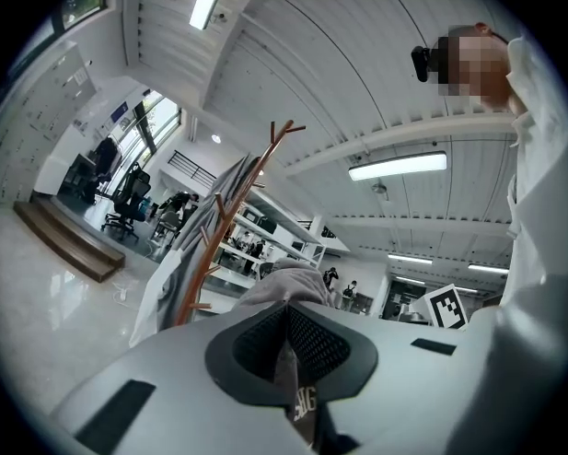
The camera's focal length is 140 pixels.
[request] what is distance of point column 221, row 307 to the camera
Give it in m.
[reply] 1.731 m
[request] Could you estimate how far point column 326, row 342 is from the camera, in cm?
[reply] 6.6 cm
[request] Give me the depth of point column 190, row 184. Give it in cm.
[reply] 605.6 cm
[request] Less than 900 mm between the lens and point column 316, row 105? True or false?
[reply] False
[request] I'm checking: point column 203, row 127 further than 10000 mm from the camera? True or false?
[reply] False
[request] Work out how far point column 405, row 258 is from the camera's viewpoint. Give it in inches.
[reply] 118.1 in
